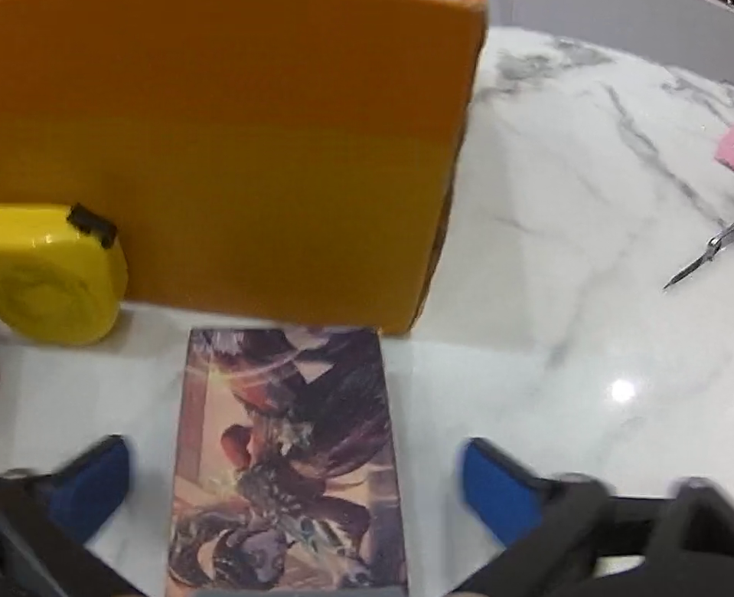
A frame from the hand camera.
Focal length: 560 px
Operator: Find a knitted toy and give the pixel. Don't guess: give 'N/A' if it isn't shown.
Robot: N/A
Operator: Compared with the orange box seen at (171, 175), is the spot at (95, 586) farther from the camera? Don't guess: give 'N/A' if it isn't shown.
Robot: nope
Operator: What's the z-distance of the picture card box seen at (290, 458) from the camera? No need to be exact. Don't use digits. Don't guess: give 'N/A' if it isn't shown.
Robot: one hundred twenty-five millimetres
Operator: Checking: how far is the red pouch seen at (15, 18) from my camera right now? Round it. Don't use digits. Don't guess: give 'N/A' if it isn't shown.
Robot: N/A
